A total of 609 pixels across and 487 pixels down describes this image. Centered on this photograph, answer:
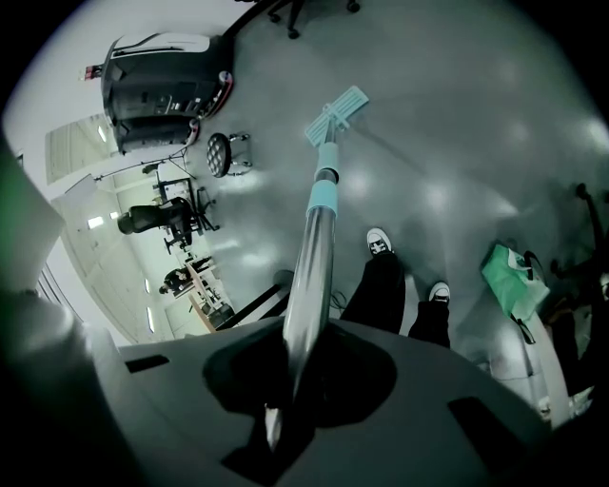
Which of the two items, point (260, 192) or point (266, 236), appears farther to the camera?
point (266, 236)

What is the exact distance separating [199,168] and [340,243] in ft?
6.78

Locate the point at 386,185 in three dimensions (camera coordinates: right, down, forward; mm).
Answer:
(367, -260, 565)

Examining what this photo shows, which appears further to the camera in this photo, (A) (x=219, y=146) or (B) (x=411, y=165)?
(A) (x=219, y=146)

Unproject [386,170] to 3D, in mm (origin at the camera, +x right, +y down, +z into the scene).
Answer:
(360, -323, 540)

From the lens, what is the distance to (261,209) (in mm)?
1113

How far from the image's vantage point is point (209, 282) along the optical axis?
3317 millimetres

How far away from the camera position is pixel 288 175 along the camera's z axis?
2.742 ft

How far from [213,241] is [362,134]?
2447 millimetres

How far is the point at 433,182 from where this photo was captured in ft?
1.46

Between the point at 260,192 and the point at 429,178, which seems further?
the point at 260,192

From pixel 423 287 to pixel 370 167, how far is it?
2.190 feet

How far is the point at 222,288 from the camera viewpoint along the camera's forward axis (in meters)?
3.25

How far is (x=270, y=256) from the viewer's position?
1.29 meters

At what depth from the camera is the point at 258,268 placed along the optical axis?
5.015ft

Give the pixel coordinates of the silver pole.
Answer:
(310,276)

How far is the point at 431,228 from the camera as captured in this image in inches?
20.23

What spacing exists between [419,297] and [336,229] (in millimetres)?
611
